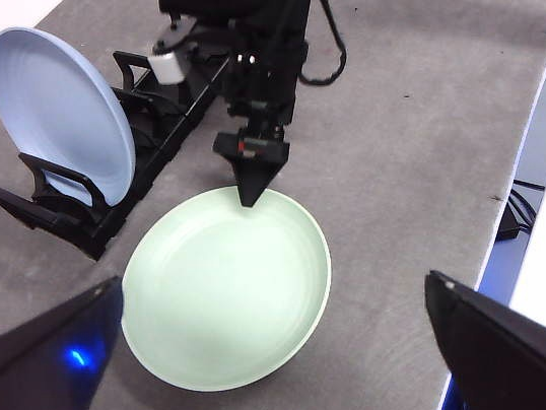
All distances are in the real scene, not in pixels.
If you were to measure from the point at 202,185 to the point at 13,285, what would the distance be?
22.9 centimetres

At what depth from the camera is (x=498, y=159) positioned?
456 millimetres

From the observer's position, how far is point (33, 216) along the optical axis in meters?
0.458

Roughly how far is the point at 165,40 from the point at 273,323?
265mm

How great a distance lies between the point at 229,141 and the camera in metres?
0.428

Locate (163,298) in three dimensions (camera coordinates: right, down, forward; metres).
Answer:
(-0.107, 0.092, 0.453)

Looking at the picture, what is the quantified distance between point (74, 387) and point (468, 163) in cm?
43.6

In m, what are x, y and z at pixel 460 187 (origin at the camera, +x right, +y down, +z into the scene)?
(0.182, -0.017, 0.448)

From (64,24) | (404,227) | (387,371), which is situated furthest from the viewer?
(64,24)

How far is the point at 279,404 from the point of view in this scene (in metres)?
0.380

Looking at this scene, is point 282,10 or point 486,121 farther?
point 486,121

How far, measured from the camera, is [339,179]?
485 millimetres

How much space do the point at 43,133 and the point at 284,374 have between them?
0.377 m

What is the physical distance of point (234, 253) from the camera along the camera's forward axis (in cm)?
46.3

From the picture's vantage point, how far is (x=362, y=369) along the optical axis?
1.244 ft

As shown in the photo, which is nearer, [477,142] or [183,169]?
[477,142]

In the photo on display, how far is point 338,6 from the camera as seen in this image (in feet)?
2.110

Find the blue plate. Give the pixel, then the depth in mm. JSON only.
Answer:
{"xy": [61, 113], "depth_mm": 496}
